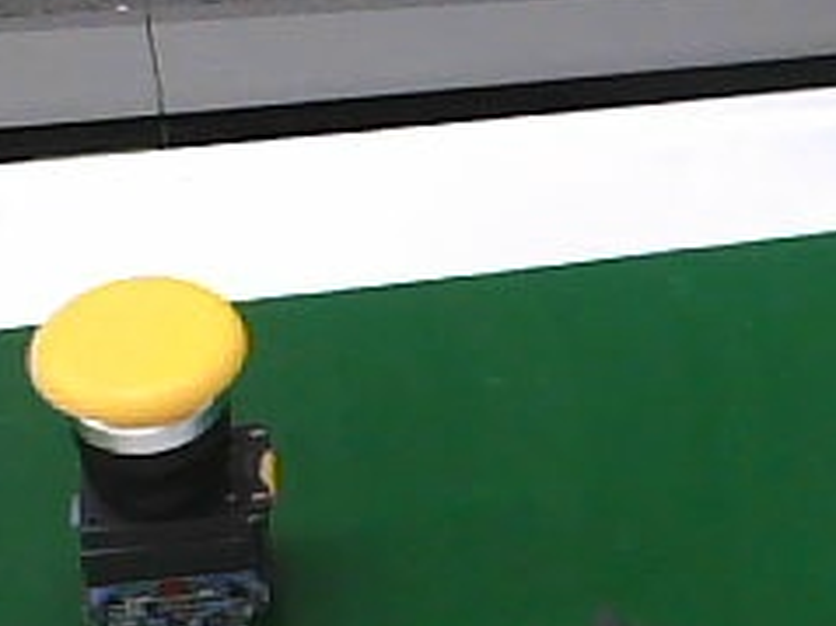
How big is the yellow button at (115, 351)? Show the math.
True size ≈ 3.8 cm
Opposite edges: (29, 351), (246, 351)
Size in pixels = 246 - 29 = 217 px
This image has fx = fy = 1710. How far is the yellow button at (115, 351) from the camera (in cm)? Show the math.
Depth = focal length · true size / size in pixels = 1710 · 3.8 / 217 = 29.9 cm
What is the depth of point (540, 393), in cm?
41.3
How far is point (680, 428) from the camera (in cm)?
40.5
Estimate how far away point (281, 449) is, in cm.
39.6
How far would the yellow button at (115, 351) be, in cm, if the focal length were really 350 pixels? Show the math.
Depth = focal length · true size / size in pixels = 350 · 3.8 / 217 = 6.1 cm
